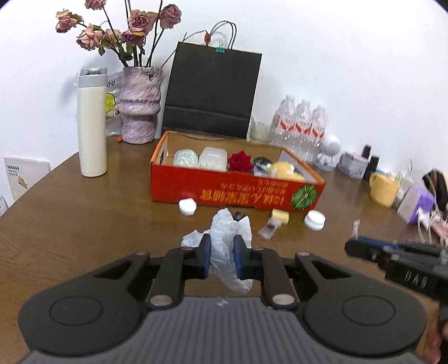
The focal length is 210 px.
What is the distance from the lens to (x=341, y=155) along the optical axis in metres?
0.76

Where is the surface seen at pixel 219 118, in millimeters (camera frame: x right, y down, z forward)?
(-12, -197, 577)

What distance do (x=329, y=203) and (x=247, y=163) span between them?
22.7 cm

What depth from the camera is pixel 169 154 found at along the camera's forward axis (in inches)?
20.95

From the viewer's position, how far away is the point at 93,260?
8.28 inches

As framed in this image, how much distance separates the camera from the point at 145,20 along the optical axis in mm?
350

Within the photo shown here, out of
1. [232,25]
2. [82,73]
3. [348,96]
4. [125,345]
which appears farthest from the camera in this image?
[348,96]

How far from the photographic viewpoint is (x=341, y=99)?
65.4 cm

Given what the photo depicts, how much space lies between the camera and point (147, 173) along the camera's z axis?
44.0 cm

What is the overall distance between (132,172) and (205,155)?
170 millimetres

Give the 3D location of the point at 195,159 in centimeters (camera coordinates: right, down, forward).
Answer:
(-5.9, -6.0, 43.5)

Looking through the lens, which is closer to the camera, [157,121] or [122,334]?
[122,334]

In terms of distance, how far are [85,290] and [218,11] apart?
2.472ft

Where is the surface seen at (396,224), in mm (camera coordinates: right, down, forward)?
(488, 103, 429)

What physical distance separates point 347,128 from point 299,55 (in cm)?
34.7

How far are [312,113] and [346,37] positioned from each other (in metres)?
0.36

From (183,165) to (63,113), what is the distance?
0.63 metres

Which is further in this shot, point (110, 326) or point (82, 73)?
point (82, 73)

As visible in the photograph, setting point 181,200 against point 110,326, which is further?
point 181,200

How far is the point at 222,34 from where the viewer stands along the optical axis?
54.4cm

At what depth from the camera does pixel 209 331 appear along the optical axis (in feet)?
0.15

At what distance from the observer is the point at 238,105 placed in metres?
0.56

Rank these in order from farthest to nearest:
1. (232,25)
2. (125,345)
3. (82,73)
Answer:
(232,25), (82,73), (125,345)
